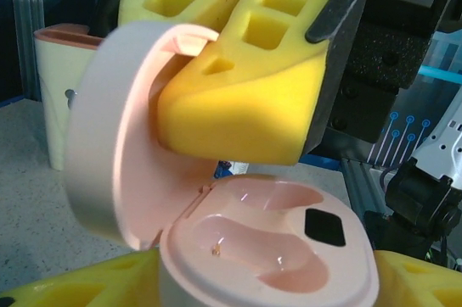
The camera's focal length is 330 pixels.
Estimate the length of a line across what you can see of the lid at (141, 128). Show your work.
Real span ≈ 4.1 cm
Endpoints: (134, 249), (148, 21)
Apparent span = √((148 − 134)² + (249 − 21)²) = 228 px
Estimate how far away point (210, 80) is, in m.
0.064
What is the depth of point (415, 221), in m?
0.414
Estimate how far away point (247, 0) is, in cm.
7.8
